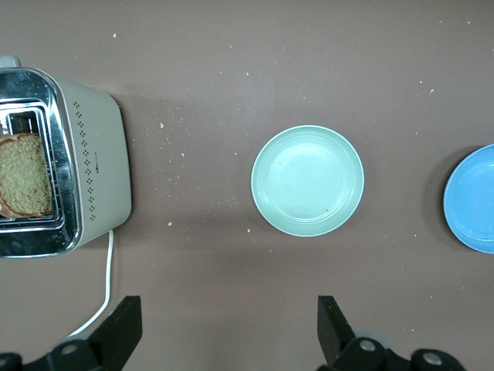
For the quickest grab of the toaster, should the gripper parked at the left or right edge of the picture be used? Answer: left
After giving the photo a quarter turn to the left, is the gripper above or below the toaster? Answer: above
